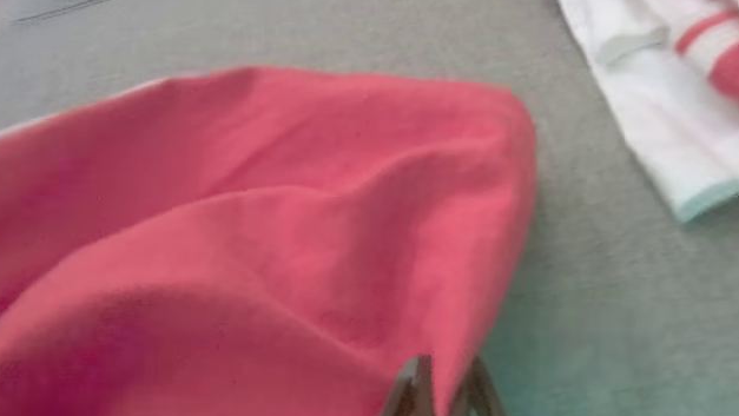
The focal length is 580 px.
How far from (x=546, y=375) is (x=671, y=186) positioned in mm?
58

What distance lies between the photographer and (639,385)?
11.0 cm

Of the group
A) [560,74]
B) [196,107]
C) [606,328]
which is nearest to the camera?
[606,328]

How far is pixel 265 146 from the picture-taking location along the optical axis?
142 mm

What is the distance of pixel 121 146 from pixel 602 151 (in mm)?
121

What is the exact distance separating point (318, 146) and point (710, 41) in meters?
0.098

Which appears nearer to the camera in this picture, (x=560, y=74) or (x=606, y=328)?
(x=606, y=328)

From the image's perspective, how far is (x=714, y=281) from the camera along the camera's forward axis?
0.402 ft

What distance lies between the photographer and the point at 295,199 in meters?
0.122

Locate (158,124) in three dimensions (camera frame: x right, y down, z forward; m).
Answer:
(-0.048, -0.018, 0.145)

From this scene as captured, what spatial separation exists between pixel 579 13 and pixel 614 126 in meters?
0.051

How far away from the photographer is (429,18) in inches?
9.42

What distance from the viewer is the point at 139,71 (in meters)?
0.259

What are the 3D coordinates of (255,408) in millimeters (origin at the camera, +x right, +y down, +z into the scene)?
(-21, 36, 104)

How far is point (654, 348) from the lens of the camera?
0.115 m

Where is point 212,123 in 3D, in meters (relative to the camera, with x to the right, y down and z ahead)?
(-0.036, -0.019, 0.146)

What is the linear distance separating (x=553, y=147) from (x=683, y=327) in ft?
0.218

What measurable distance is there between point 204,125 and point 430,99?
53mm

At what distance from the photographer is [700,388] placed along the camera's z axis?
106 millimetres

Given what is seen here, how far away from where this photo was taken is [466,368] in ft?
0.299

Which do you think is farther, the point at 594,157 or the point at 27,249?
the point at 594,157

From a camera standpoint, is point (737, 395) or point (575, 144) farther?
point (575, 144)

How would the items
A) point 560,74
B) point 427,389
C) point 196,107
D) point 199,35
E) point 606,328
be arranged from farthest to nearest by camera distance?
point 199,35
point 560,74
point 196,107
point 606,328
point 427,389
